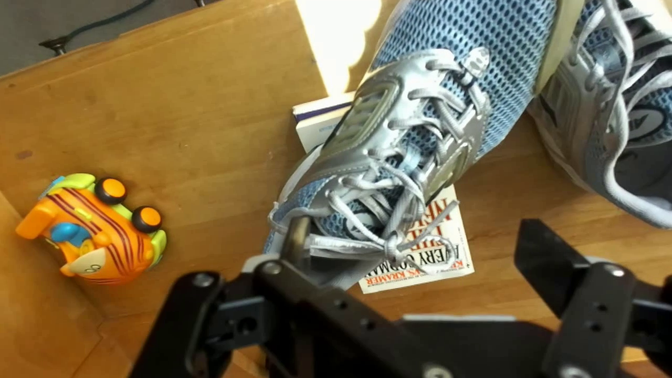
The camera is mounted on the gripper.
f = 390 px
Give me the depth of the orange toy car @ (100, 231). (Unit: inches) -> 14.2 in
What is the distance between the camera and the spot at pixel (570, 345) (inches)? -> 3.0 in
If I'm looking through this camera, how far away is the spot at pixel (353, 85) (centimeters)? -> 32.4 cm
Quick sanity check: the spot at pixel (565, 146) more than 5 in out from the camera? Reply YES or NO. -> YES
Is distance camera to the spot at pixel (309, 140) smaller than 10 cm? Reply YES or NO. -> NO
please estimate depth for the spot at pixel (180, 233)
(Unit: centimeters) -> 41.7 cm
